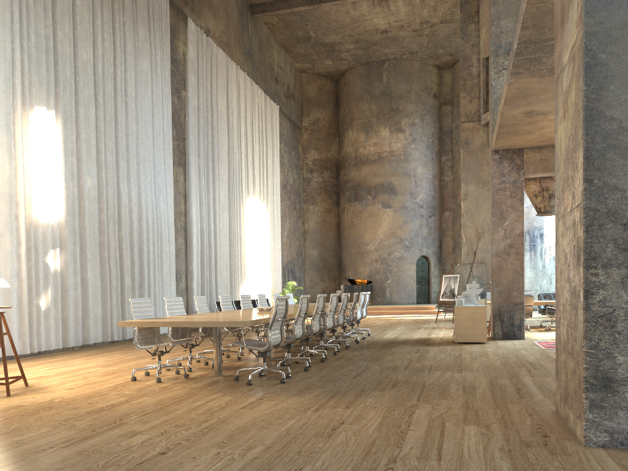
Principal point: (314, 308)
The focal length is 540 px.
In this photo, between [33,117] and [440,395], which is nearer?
[440,395]

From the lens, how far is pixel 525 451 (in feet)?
11.6

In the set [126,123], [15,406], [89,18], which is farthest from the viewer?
[126,123]

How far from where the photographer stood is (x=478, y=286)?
2573 cm

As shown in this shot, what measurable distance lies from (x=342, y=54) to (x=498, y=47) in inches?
578

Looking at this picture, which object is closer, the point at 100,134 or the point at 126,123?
the point at 100,134

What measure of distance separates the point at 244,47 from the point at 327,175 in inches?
338

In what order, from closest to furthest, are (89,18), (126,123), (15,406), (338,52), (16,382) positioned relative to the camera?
(15,406), (16,382), (89,18), (126,123), (338,52)

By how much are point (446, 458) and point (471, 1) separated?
60.4ft

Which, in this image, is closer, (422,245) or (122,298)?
(122,298)

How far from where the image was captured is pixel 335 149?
2706 cm

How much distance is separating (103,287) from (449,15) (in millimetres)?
17336

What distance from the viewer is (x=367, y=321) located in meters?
18.4

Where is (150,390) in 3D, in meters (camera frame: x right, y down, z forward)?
(-1.82, 0.91, 6.01)

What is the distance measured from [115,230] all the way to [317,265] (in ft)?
50.8

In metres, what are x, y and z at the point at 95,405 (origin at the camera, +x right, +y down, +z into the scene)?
(-2.12, 0.95, 5.24)

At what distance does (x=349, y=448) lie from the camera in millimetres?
3684

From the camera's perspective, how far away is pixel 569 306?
4056mm

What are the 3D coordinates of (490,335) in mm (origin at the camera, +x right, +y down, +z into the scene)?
(3918, 609, 11978)

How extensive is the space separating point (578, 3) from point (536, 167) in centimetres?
758

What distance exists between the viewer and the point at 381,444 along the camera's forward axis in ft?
12.3

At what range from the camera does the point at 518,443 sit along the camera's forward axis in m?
3.73

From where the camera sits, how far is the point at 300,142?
2580 centimetres
